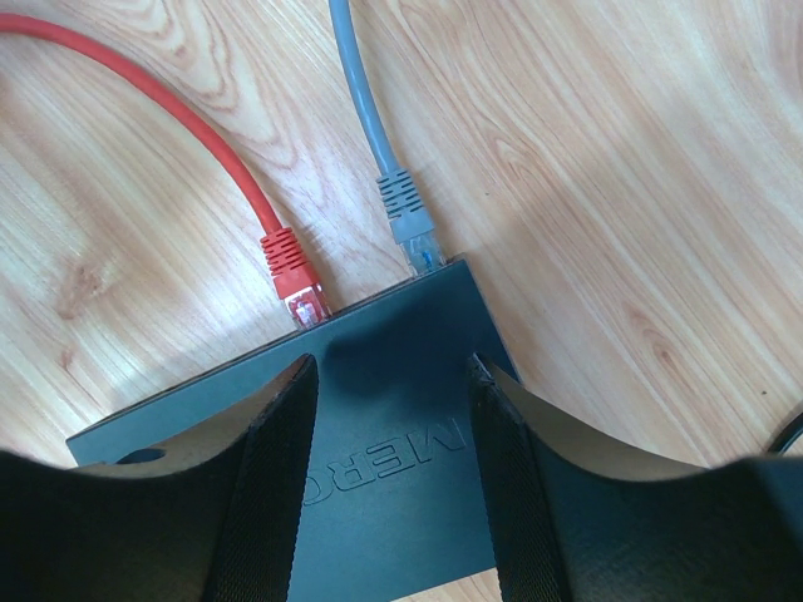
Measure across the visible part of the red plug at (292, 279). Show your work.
True size ≈ 1.4 cm
Opposite edges: (276, 288), (313, 268)
Size in the image = √((313 - 276)² + (288 - 268)²) = 42 px
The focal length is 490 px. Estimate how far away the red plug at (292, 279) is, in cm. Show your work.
Distance = focal length · true size / size in the image = 490 · 1.4 / 42 = 16.3 cm
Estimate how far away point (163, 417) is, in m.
0.167
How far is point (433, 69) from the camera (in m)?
0.160
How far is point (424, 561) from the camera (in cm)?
16.5
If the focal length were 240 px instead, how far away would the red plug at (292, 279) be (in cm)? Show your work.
Distance = focal length · true size / size in the image = 240 · 1.4 / 42 = 8.0 cm
